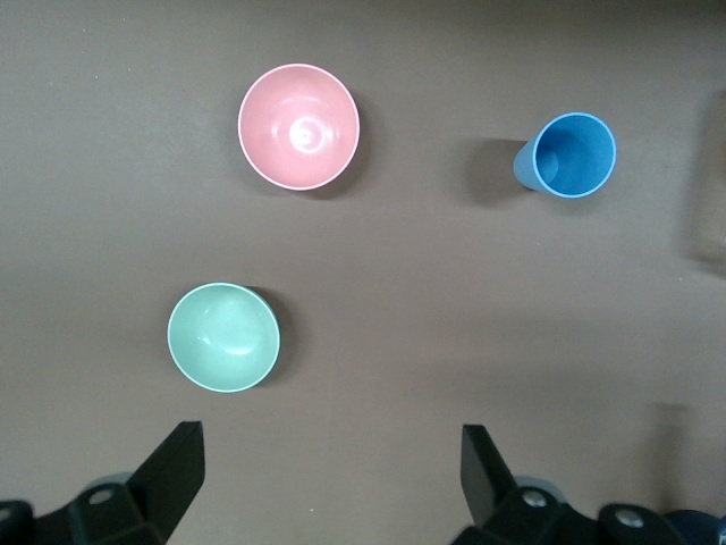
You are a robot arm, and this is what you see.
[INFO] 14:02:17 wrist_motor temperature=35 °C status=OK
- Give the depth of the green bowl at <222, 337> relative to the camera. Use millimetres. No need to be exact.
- 571 mm
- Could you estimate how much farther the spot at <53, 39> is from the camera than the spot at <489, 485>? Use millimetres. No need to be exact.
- 411 mm
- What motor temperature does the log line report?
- 35 °C
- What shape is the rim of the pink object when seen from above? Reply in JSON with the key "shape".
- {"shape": "circle"}
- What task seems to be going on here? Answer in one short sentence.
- A robot gripper seems to be getting ready to pick up or move some tableware.
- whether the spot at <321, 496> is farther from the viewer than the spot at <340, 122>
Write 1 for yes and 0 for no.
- 1
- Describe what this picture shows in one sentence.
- A pink bowl, a mint green bowl and a blue cup sit on a plain grey surface, with two black gripper fingers at the bottom edge.
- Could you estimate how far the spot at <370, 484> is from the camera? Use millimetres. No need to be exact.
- 602 mm
